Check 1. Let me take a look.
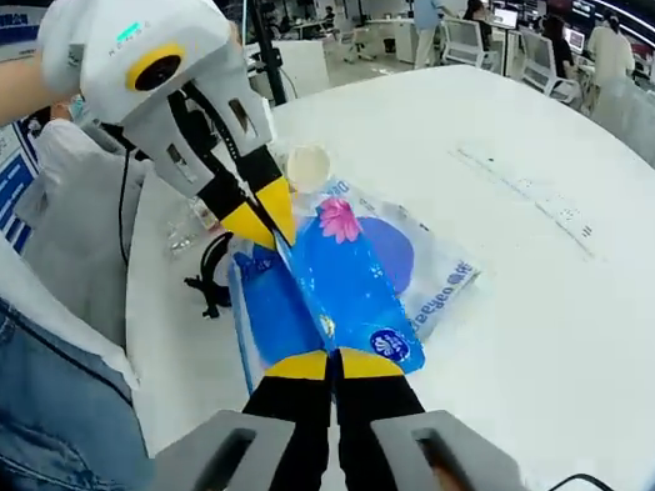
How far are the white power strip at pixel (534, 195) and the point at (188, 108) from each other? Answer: 16.5 in.
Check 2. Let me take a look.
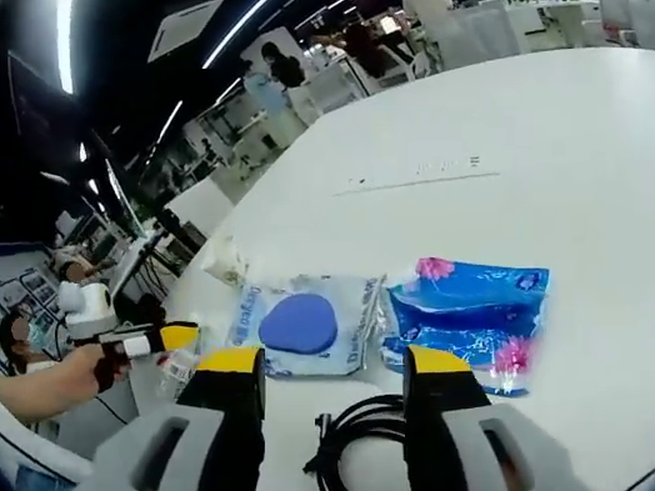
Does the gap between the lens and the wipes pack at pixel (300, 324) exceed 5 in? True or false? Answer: True.
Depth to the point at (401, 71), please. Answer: 78.8 in.
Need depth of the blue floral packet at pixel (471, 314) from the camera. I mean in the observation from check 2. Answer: 6.6 in.
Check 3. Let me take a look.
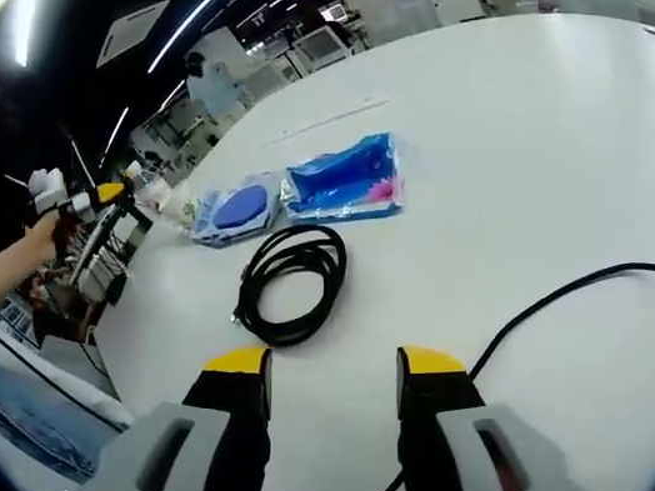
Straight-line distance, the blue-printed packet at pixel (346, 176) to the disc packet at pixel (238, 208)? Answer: 7.2 in.
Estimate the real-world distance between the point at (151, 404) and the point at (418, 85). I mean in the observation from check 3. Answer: 23.8 in.
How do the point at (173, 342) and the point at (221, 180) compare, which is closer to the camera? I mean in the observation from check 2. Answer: The point at (173, 342).
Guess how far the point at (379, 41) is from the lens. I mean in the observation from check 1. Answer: 139.9 in.
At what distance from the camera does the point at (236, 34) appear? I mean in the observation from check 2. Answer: 138.6 in.
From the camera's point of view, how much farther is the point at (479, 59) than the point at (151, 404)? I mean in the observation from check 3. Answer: 4.1 in.
